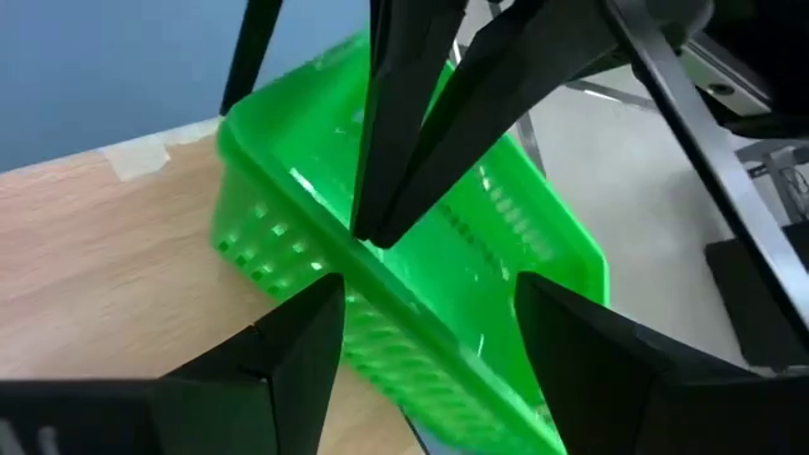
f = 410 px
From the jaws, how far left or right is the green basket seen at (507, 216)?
48 mm to the right
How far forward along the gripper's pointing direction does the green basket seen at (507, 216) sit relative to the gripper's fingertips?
124 mm
